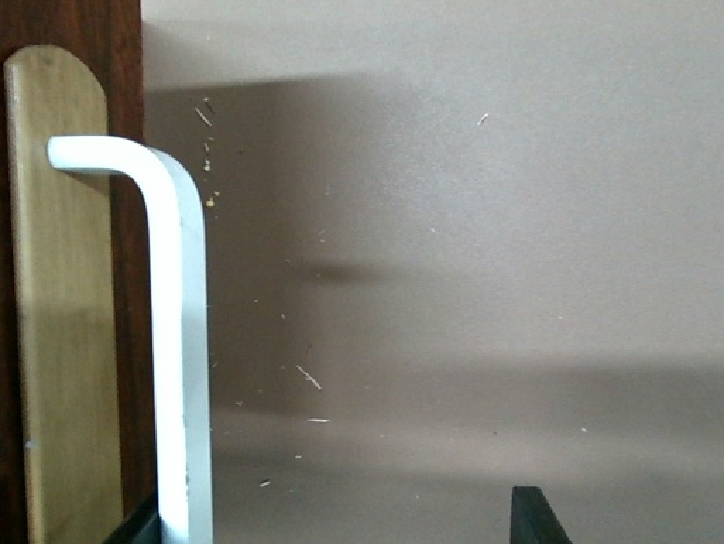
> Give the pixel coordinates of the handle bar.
(182, 373)
